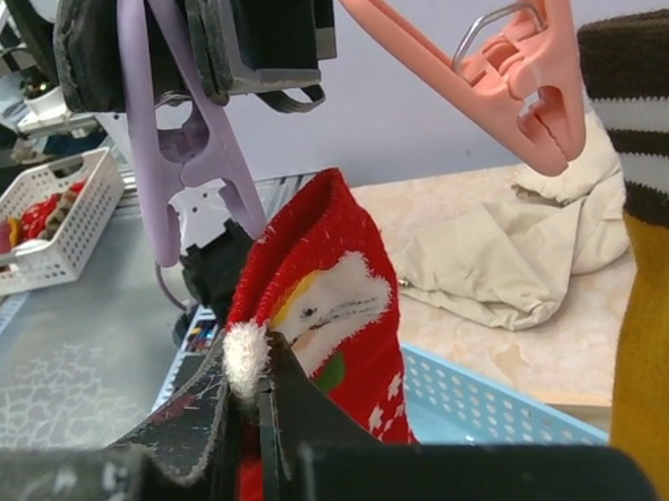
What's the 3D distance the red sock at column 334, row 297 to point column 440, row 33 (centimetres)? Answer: 67.0 cm
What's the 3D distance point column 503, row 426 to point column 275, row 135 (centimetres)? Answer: 57.3 cm
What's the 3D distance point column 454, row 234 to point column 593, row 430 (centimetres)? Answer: 29.7 cm
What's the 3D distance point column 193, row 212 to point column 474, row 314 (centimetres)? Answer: 30.5 cm
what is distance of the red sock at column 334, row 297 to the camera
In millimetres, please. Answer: 147 mm
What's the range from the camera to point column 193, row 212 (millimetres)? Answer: 563 mm
